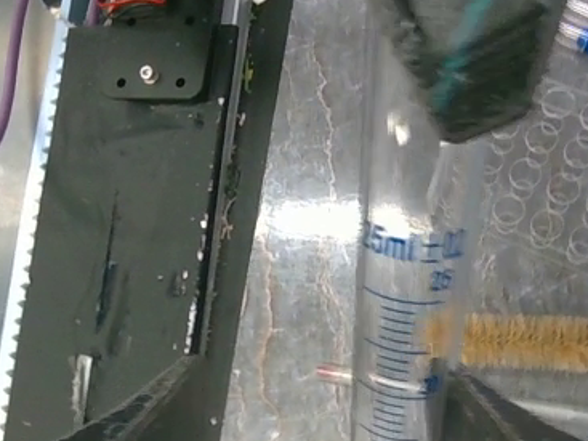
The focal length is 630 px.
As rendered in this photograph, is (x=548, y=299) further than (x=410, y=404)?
Yes

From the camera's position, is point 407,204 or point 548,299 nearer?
point 407,204

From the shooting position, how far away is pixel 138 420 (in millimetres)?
101

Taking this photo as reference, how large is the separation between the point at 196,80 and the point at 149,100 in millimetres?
32

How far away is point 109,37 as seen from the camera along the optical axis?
0.414m

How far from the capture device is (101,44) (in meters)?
0.416

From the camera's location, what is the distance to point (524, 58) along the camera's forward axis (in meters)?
0.078

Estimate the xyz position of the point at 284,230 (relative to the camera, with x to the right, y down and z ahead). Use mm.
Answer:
(-5, 6, 359)

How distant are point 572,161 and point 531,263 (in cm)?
5.7

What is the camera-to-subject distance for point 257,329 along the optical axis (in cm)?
35.0

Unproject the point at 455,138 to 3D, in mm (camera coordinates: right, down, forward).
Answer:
(22, -11, 87)

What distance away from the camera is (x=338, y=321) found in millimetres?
338

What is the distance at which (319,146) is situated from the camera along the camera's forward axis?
1.198ft

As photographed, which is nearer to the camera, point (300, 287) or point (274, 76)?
point (300, 287)

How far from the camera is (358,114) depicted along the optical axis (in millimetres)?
363

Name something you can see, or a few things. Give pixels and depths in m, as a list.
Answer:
- brush [524,343]: 0.292 m

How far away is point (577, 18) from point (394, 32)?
11.78 inches
